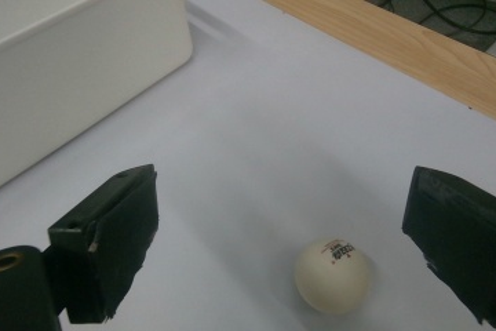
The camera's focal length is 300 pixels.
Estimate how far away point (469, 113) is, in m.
0.24
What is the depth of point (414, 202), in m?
0.09
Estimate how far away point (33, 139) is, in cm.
22.1
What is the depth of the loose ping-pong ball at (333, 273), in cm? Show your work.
Physical span ≈ 3.9 cm
Endpoints: (310, 305), (354, 247)
Span in pixels = √((354 - 310)² + (305 - 247)²) = 73 px
Distance = focal length · physical span / span in pixels = 300 · 3.9 / 73 = 16.0 cm
